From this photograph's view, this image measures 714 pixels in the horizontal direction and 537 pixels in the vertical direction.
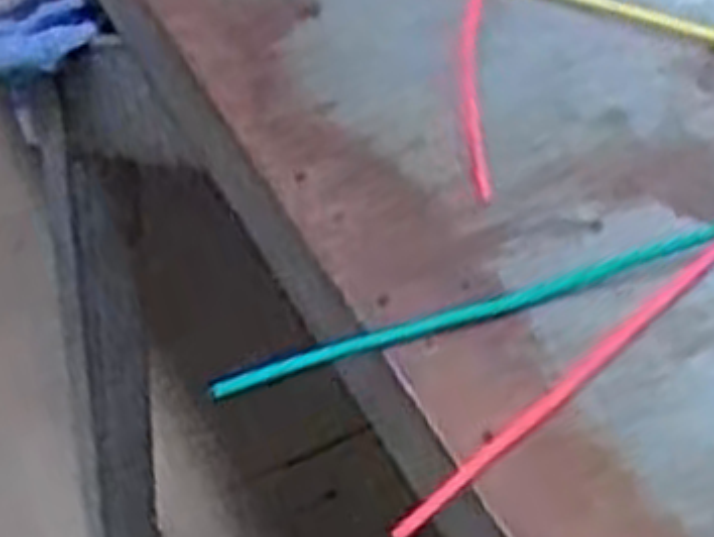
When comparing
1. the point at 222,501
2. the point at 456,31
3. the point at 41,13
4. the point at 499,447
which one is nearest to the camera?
the point at 499,447

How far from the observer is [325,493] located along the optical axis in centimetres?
109.3

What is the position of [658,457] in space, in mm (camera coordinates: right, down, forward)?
(90, 56, 470)

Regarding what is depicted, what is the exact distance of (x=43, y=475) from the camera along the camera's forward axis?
1.140 meters

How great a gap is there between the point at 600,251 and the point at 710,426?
7.4 centimetres

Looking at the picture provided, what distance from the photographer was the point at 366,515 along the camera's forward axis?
111.0 cm

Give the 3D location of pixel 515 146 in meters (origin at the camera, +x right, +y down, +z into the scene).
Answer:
(0.054, -0.042, 0.543)

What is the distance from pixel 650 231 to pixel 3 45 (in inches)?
11.88

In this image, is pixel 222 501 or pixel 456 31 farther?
pixel 222 501

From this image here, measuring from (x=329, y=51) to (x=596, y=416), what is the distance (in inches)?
6.85

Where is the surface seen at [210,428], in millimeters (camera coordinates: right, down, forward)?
(-95, 105, 1030)

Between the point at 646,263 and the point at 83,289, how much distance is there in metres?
0.430

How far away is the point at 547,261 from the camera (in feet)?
1.702

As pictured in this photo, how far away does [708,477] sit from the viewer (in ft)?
1.531

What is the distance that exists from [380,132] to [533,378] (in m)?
0.113

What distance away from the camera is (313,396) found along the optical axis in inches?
40.72

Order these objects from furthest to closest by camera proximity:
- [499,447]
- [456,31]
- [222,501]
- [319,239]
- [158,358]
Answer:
[222,501] > [158,358] > [456,31] > [319,239] > [499,447]

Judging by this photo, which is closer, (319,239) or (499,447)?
(499,447)

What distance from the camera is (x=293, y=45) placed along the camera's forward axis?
57.1 cm

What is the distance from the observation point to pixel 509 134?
0.545 meters

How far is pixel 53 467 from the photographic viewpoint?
1138 millimetres

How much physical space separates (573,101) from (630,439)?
5.51 inches

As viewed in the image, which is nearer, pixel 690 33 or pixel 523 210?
pixel 523 210
